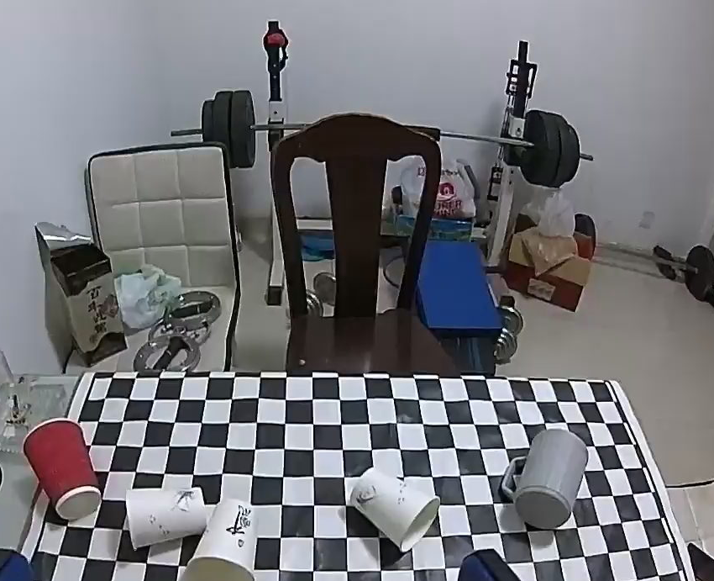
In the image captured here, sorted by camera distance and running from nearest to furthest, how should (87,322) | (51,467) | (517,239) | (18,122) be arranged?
1. (51,467)
2. (18,122)
3. (87,322)
4. (517,239)

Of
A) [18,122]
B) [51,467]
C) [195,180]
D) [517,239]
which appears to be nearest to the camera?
[51,467]

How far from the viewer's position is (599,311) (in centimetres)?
239.5

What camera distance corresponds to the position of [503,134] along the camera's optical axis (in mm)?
2217

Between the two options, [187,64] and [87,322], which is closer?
[87,322]

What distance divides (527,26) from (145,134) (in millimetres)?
1779

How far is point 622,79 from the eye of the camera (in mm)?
2252

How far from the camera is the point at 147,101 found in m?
1.869

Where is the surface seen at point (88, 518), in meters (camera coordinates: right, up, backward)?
(-0.345, -0.291, -0.553)

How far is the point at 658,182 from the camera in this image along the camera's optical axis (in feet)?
8.468

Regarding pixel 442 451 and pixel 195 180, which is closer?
pixel 442 451

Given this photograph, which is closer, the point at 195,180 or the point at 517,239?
the point at 195,180

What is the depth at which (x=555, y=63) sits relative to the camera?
2220 mm

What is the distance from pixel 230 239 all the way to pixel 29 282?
603 millimetres

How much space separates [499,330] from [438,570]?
1429mm

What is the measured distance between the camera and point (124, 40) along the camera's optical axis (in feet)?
5.186

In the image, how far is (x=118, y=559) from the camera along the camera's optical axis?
1.683 feet

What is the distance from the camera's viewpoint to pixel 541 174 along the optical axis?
212.7 centimetres

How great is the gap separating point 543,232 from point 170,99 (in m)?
1.781

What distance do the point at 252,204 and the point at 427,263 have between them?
3.323ft

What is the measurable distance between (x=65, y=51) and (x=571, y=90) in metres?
2.193

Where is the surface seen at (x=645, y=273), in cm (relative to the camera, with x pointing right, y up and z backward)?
(178.1, 19.4, -280.7)

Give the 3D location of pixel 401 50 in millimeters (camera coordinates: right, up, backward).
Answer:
(251, 1093, -2166)
